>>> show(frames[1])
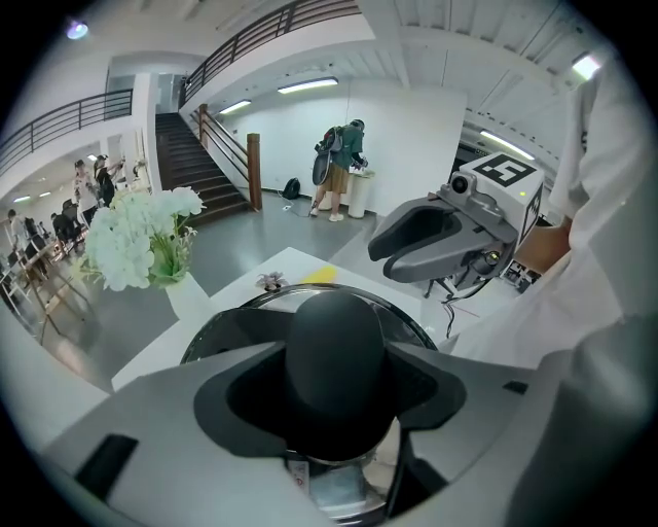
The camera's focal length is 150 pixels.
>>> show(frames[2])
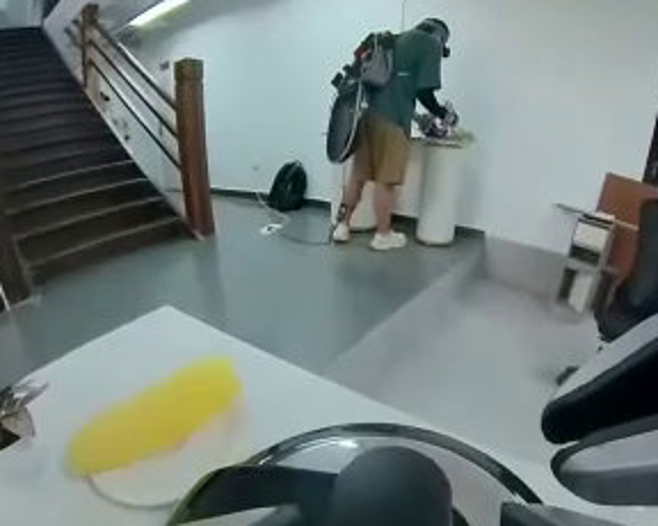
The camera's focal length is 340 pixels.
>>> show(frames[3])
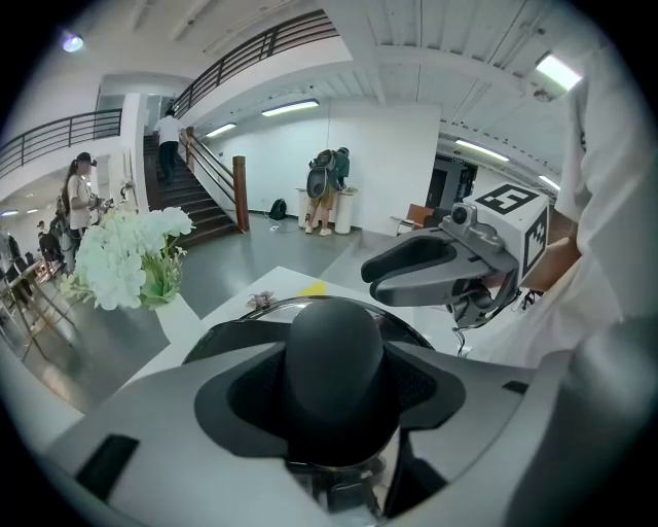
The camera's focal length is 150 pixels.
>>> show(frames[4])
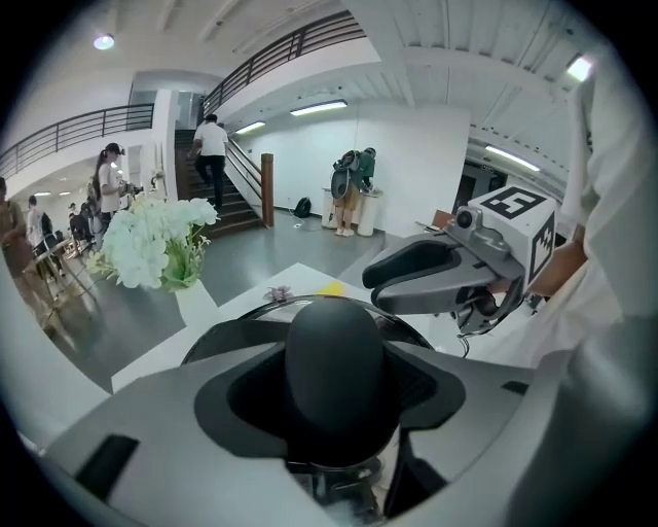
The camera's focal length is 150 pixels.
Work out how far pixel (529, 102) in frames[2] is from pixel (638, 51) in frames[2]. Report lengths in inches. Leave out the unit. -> 33.6
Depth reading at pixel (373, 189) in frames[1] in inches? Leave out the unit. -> 104.2
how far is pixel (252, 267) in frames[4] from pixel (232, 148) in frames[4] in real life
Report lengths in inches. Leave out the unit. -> 121.9
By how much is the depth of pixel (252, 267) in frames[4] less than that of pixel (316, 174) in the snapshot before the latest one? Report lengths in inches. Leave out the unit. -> 17.4
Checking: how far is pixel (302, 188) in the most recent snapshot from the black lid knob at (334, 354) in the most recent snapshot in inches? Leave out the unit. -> 154.3
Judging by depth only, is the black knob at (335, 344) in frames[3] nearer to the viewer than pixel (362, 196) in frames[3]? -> yes
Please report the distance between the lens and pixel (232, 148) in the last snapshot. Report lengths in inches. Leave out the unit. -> 102.8
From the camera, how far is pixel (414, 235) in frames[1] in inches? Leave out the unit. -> 6.4
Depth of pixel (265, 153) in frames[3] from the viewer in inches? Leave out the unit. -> 117.6
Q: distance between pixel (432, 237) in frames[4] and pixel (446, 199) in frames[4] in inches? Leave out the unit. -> 114.5
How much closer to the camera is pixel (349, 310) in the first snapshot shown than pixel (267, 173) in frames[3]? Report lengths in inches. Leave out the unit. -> 121.0
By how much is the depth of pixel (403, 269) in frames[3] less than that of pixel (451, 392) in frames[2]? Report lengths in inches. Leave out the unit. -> 49.8
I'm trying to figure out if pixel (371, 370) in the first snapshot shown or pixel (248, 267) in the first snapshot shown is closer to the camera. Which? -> pixel (371, 370) in the first snapshot shown
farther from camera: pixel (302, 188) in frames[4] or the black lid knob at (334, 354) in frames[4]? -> pixel (302, 188) in frames[4]
